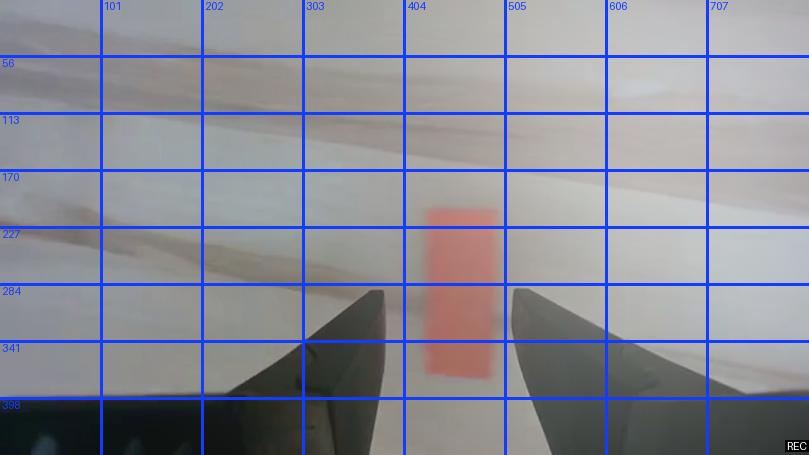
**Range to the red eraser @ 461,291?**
0.127 metres

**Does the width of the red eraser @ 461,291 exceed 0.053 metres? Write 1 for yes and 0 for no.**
0

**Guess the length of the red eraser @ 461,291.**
0.054 metres

